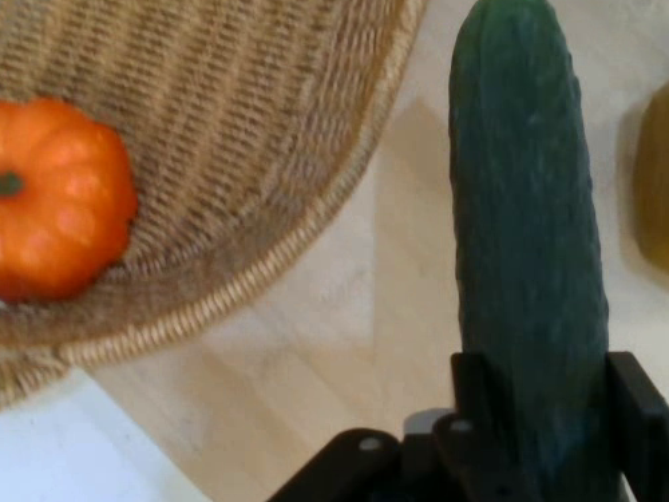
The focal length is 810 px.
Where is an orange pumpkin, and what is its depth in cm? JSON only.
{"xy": [46, 198], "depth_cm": 31.2}
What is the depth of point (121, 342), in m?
0.285
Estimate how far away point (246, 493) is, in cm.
33.5
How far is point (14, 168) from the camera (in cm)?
31.2
